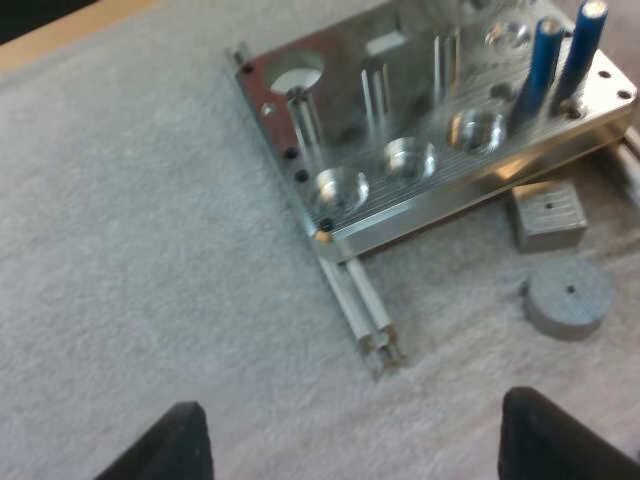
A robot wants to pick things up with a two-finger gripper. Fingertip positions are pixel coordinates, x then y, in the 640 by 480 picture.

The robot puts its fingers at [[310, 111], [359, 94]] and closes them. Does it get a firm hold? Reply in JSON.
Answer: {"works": false, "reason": "finger_hits_object"}

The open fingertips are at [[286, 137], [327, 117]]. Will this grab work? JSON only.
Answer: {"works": true}

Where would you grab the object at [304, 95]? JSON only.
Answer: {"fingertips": [[279, 132], [332, 117]]}

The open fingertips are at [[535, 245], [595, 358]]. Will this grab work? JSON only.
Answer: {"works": false, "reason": "blocked"}

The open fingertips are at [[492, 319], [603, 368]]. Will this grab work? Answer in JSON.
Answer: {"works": false, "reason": "slips"}

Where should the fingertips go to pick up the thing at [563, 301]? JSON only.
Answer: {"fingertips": [[511, 281], [620, 326]]}

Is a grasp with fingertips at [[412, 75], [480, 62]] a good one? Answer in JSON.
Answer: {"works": true}

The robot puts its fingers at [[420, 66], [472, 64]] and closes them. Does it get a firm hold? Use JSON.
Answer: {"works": true}

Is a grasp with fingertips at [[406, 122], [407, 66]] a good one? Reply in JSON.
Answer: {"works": false, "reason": "slips"}

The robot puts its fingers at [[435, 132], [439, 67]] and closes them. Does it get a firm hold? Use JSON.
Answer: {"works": false, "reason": "misses"}

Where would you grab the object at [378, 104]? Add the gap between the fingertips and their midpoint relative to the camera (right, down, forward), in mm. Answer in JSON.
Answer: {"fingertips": [[355, 95], [398, 95]], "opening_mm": 30, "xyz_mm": [31, -109, 428]}

